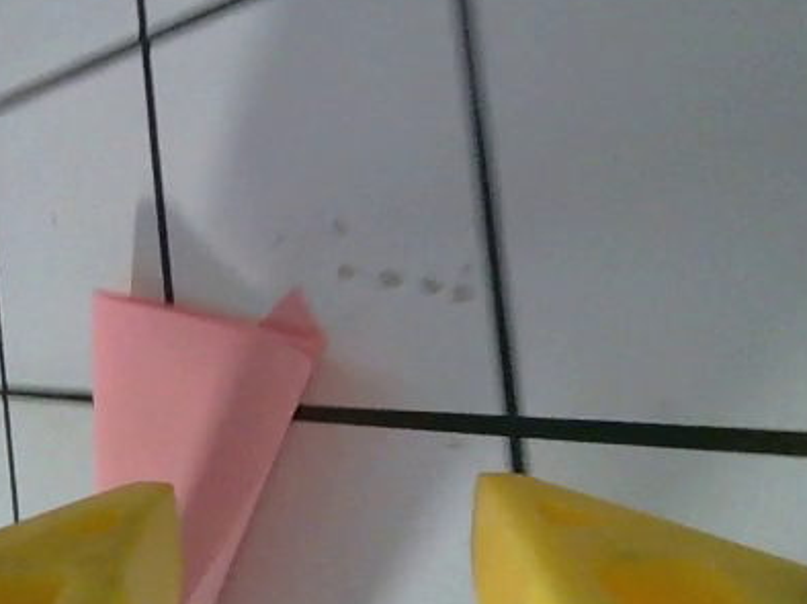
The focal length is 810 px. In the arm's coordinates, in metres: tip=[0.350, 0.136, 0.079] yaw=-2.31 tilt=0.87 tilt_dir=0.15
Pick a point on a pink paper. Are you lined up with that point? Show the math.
Pink paper: pixel (197, 390)
Spot straight below the gripper: (580, 422)
Gap right in the picture ≈ -0.100 m
Gap up in the picture ≈ -0.003 m
Picture right, in the arm's axes = (cos(yaw), sin(yaw)) = (cos(-2.31), sin(-2.31)) = (-0.674, -0.739)
Picture up, in the arm's axes = (-sin(yaw), cos(yaw)) = (0.739, -0.674)
Move = gap right · picture right + gap up · picture up = -0.100 · (-0.674, -0.739) + (-0.003) · (0.739, -0.674) = (0.065, 0.076) m
New position = tip + move = (0.350, 0.136) + (0.065, 0.076) = (0.415, 0.212) m
Distance to move = √(0.065² + 0.076²) = 0.100 m
Lined up (within 0.02 m)? 0.100 ≥ 0.02, so no
